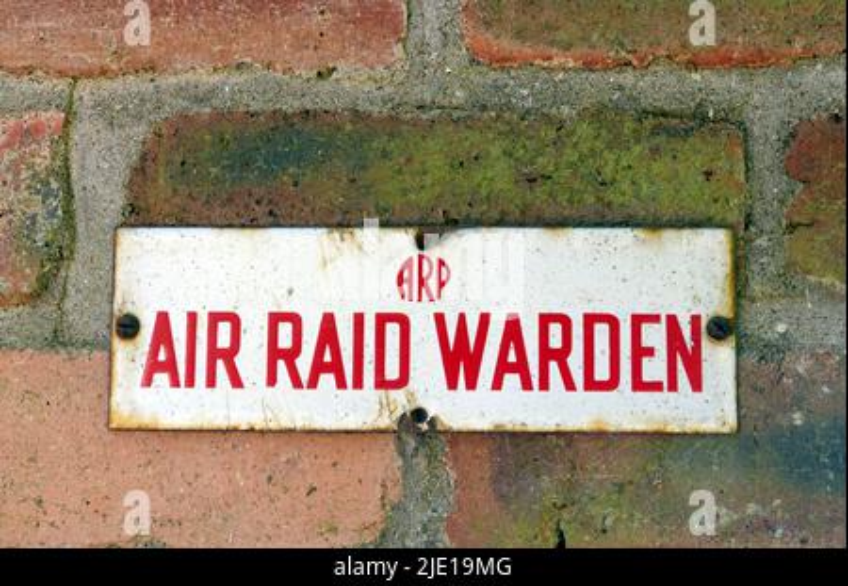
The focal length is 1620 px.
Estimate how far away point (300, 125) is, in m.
0.58
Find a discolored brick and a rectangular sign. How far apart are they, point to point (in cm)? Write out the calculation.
Discolored brick: at (438, 168), depth ≈ 57.8 cm
Rectangular sign: at (426, 328), depth ≈ 56.9 cm
Offset in the image plane ≈ 5.7 cm
Depth offset = 57.8 - 56.9 = 0.9 cm
Total distance = √(offset in the image plane² + depth offset²) = √(5.7² + 0.9²) = 5.8 cm
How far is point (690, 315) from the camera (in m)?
0.57
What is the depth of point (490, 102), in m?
0.58
